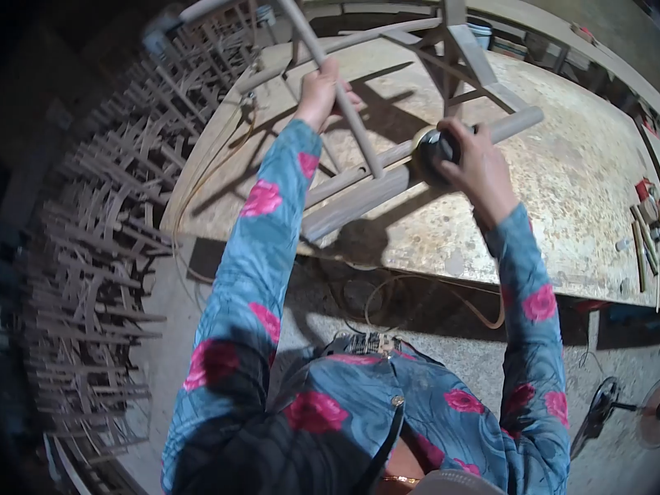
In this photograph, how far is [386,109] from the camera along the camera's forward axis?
75.9 cm

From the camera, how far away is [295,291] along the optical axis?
1.38 metres

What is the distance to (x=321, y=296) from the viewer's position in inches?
53.42

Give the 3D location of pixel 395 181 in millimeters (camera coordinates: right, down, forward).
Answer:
(96, -98, 361)

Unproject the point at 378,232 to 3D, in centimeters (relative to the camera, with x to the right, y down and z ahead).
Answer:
(12.3, -3.9, 63.7)

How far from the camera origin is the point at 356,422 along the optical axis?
0.18m

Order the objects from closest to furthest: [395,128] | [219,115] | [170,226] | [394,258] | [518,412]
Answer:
1. [518,412]
2. [394,258]
3. [395,128]
4. [170,226]
5. [219,115]

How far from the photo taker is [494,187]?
0.25 meters

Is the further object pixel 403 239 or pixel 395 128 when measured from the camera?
pixel 395 128

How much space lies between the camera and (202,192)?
2.677 feet

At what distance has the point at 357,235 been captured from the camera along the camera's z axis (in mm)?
644

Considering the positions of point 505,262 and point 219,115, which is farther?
point 219,115

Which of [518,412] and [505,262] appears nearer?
[518,412]

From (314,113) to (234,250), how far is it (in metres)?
0.19

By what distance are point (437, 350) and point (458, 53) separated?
1.25 metres

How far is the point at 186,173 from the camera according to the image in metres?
0.88

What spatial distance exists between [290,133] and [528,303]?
36.3 centimetres

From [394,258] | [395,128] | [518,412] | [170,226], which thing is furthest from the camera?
[170,226]

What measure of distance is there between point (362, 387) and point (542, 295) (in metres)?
0.25

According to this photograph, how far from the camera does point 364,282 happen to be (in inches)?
52.27

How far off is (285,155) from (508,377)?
40.9cm

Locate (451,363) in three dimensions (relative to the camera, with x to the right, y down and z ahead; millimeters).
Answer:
(606, 588, 1085)

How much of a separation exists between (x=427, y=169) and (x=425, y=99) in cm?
61.4
